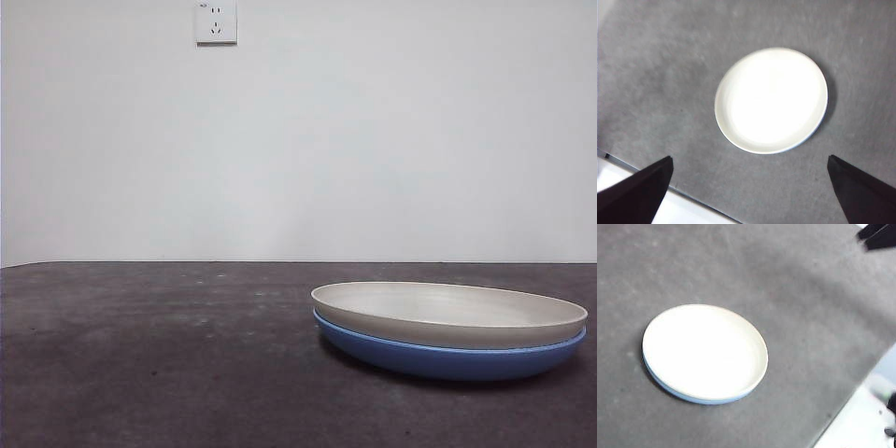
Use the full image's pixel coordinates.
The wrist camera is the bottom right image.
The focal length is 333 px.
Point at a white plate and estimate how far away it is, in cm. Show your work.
Pixel: (704, 352)
Edge pixels: (643, 354), (767, 354)
Size in the image = 767 − 643 = 124 px
Physical size ≈ 20.8 cm
Distance = focal length × physical size / size in the image = 333 × 20.8 / 124 = 55.9 cm
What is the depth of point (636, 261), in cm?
67.3
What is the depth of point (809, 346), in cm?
63.0
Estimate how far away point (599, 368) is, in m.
0.510
